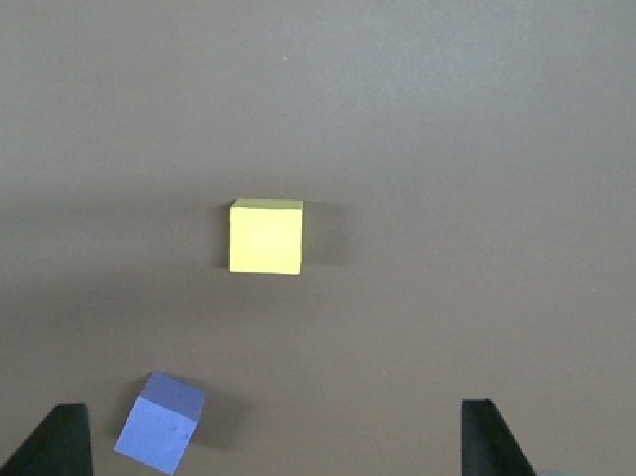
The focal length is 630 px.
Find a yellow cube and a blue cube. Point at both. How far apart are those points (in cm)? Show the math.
Yellow cube: pixel (266, 225), depth ≈ 55.9 cm
Blue cube: pixel (163, 414), depth ≈ 57.7 cm
Gap across the image ≈ 20.0 cm
Depth gap = 57.7 − 55.9 = 1.8 cm
Distance = √(gap across the image² + depth gap²) = √(20.0² + 1.8²) = 20.1 cm
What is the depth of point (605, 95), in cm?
60.2
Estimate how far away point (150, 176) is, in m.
0.611
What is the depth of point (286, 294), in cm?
62.5
